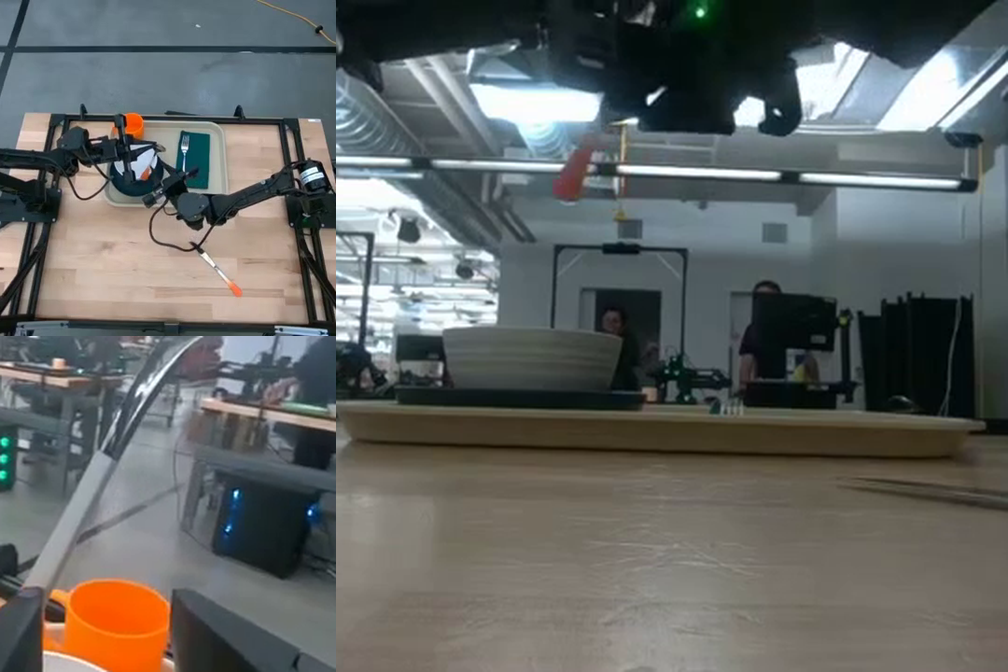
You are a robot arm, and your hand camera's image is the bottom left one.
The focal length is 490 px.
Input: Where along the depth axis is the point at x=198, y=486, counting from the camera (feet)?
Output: 10.7 ft from the camera.
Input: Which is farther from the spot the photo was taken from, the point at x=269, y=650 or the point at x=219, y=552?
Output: The point at x=219, y=552 is further.
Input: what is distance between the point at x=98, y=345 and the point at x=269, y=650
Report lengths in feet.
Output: Estimated: 12.4 ft.
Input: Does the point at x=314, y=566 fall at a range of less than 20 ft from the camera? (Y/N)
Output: Y
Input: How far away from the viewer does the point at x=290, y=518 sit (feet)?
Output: I'd say 9.3 ft.
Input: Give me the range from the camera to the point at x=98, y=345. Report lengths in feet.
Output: 11.9 ft or so.
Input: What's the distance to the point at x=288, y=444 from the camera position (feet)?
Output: Roughly 10.9 ft.
